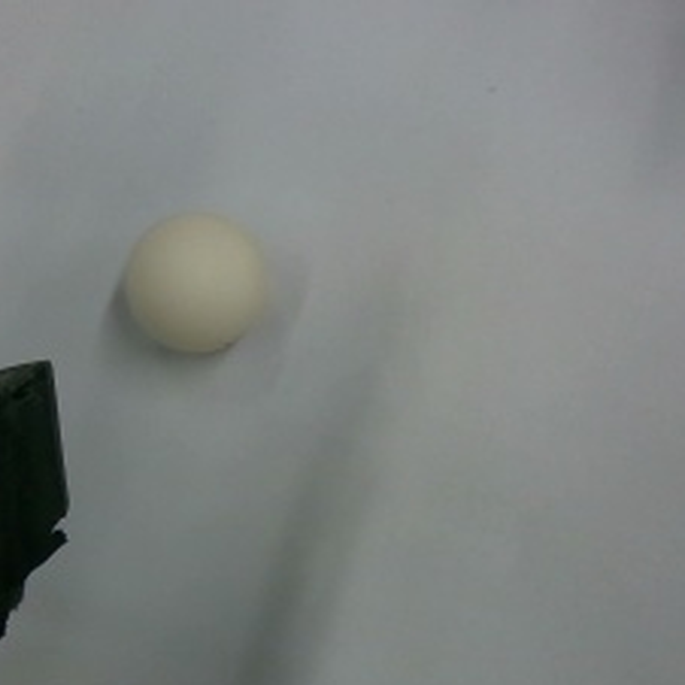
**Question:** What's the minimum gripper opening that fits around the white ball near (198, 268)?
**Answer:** About 3.8 cm

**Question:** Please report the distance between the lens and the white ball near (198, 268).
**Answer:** About 17.3 cm

